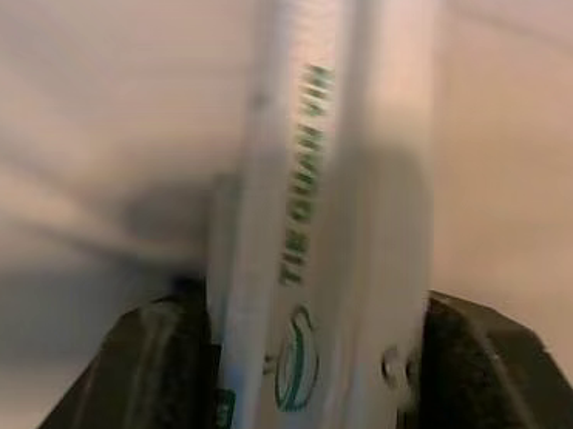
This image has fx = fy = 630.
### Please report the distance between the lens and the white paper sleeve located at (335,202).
~8.2 cm

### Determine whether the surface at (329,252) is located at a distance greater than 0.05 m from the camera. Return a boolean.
true

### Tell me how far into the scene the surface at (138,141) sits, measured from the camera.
~10.0 cm

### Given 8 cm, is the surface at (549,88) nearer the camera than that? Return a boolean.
false

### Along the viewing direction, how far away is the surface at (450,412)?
~7.5 cm

